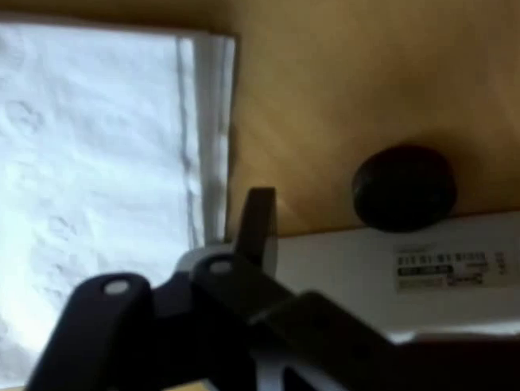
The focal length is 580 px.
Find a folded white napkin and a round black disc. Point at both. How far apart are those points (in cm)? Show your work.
Folded white napkin: at (13, 177), depth ≈ 16.1 cm
Round black disc: at (403, 189), depth ≈ 16.6 cm
Offset in the image plane ≈ 10.8 cm
Depth offset = 16.6 − 16.1 = 0.5 cm
Straight-line distance = √(offset in the image plane² + depth offset²) = √(10.8² + 0.5²) = 10.8 cm
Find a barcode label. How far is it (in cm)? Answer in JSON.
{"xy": [456, 269], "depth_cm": 17.5}
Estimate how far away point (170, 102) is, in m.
0.144
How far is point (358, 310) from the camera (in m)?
0.171
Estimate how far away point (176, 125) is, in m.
0.149
